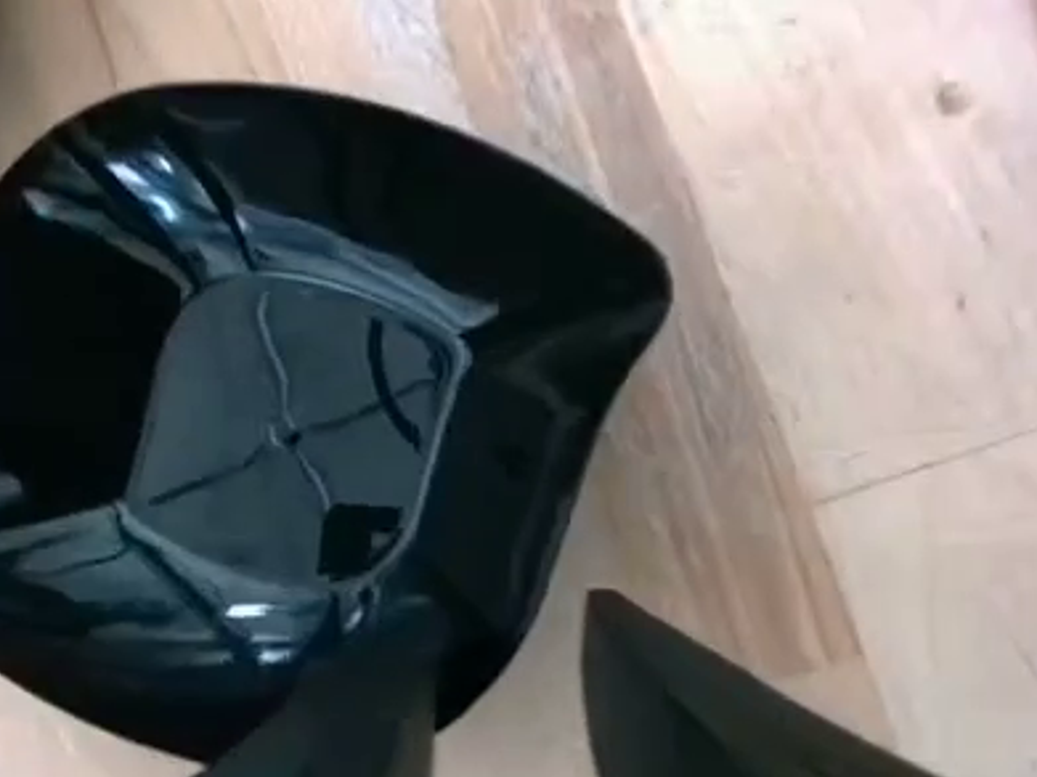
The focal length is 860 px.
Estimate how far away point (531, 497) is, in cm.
9.7
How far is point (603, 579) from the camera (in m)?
0.115
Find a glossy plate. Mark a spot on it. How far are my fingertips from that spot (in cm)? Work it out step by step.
Where the fingertips would meet: at (502, 629), depth: about 10.9 cm
Glossy plate: at (303, 319), depth: about 10.3 cm
Forward = object depth - fingertip depth = 10.3 - 10.9 = -0.6 cm
Right of the fingertips: about -2.4 cm
Down from the fingertips: about -3.8 cm
Straight-line distance = sqrt(forward^2 + right^2 + down^2) = sqrt((-0.6)^2 + (-2.4)^2 + (-3.8)^2) = 4.5 cm
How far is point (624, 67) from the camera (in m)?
0.113
